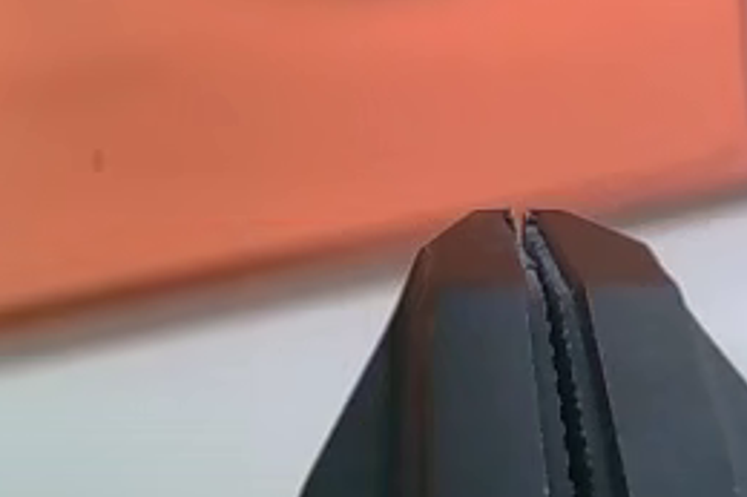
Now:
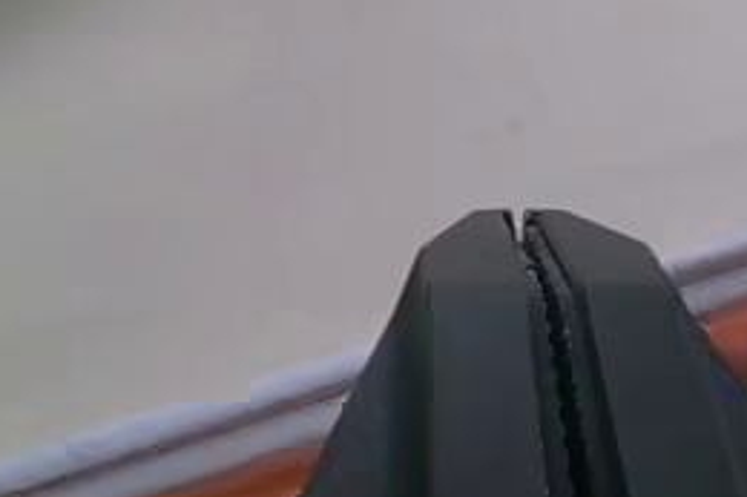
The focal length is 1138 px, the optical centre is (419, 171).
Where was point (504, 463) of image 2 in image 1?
on the gripper
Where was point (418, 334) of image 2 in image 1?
on the gripper
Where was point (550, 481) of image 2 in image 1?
on the gripper
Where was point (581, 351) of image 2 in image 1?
on the gripper
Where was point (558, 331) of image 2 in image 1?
on the gripper
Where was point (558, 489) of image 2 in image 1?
on the gripper
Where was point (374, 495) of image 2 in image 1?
on the gripper
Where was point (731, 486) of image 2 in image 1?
on the gripper
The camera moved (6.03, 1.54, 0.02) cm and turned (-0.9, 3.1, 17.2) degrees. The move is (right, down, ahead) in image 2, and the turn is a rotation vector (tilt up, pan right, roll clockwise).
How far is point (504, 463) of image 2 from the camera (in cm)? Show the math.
Same point in image 1: it moves with the camera, so can't triangulate
Depth by eye ~ 6.4 cm
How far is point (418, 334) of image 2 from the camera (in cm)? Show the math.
Same point in image 1: it moves with the camera, so can't triangulate
Depth by eye ~ 7.3 cm
